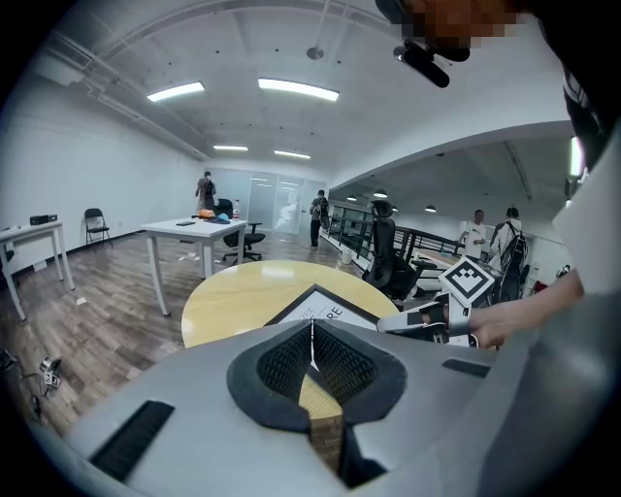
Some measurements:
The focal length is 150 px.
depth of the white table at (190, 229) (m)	0.8
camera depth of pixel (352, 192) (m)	5.6
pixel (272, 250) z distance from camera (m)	3.3
